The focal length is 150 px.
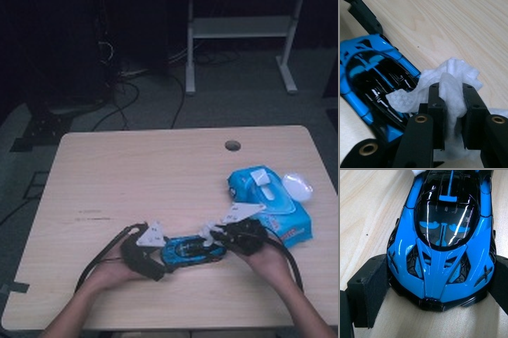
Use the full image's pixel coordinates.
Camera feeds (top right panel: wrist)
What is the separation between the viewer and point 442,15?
214 millimetres

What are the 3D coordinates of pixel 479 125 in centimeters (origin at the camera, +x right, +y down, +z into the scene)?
(2.6, 1.9, 7.0)

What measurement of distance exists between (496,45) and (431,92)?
0.147m

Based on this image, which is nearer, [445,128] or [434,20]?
[445,128]

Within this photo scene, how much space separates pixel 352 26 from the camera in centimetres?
19.7

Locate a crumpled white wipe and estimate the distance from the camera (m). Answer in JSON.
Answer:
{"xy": [453, 75], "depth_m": 0.090}

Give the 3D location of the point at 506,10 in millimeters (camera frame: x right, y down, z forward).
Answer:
(127, -113, 225)

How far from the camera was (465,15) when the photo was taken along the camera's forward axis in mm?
216

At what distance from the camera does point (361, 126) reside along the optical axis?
13.6cm

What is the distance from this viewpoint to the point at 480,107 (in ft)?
0.225

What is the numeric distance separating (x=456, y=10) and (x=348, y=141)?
0.698 feet

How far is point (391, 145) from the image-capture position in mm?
61

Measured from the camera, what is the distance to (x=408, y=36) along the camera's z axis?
0.630 feet

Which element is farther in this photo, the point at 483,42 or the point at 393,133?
the point at 483,42

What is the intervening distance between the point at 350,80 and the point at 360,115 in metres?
0.033

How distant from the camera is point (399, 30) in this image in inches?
7.72

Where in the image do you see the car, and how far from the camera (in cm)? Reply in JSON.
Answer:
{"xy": [365, 79], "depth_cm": 13.2}

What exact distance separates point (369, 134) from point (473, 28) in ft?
0.582

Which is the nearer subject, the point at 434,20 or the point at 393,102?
the point at 393,102
